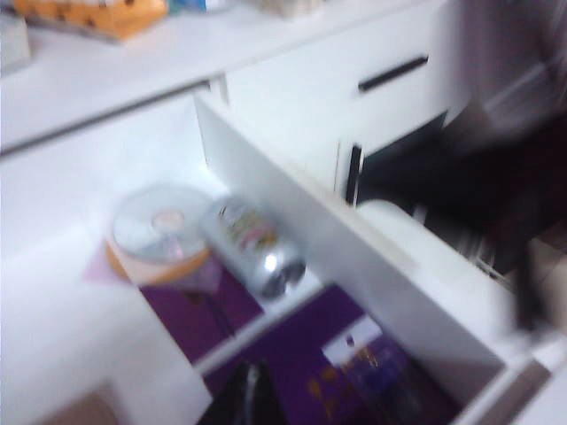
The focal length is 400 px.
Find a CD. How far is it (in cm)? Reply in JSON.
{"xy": [154, 227], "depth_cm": 45.7}
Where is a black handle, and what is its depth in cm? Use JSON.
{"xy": [399, 71], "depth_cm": 64.3}
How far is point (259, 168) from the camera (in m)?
0.411
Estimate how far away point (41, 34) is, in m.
0.472
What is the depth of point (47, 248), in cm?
44.0
